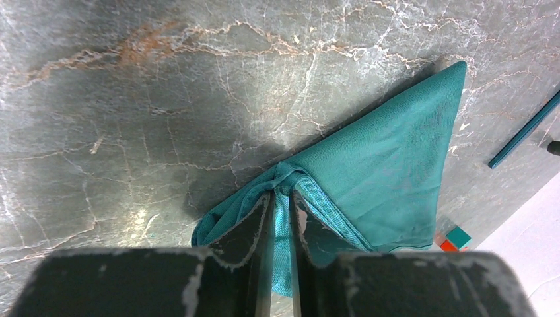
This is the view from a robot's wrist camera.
Left or right: where is the teal-green cloth at x=364, y=176 relative to the jaws? -> Right.
If the hand keeps moving straight where it points, how far until the fingertips are level with the teal-green cloth at x=364, y=176? Roughly is fine. -> Approx. 0.03 m.
